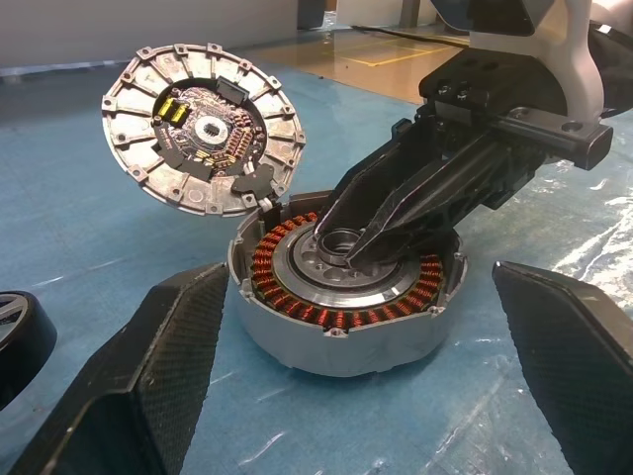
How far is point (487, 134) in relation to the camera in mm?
144

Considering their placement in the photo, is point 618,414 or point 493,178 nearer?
point 618,414

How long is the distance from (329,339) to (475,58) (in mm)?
127

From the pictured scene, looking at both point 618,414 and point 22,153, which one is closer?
point 618,414

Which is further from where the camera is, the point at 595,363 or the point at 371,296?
the point at 371,296

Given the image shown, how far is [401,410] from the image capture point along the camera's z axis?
13.1 centimetres

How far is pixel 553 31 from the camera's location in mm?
133

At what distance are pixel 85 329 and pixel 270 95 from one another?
14.0 cm

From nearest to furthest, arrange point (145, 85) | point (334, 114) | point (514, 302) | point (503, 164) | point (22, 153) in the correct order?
1. point (514, 302)
2. point (503, 164)
3. point (145, 85)
4. point (22, 153)
5. point (334, 114)

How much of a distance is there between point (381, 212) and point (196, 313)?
0.274ft

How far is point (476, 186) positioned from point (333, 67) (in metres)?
0.468

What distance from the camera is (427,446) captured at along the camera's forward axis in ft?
0.396

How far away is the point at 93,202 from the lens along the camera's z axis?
24.6 centimetres

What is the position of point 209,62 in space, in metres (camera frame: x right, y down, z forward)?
(-0.054, -0.088, 0.190)

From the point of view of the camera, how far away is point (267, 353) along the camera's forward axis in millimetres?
149

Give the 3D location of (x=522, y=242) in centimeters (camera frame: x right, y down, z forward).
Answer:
(11.1, 0.1, 21.0)

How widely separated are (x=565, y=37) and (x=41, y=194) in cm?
30.0

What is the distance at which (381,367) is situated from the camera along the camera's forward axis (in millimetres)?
132

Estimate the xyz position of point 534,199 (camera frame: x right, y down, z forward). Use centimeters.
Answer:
(14.0, -2.7, 24.9)

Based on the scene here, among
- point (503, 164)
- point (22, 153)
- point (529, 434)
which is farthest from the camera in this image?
point (22, 153)

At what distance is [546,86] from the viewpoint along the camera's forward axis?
14.1 centimetres

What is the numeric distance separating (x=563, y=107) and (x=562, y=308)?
10.7cm

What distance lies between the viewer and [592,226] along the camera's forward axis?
22.4 cm
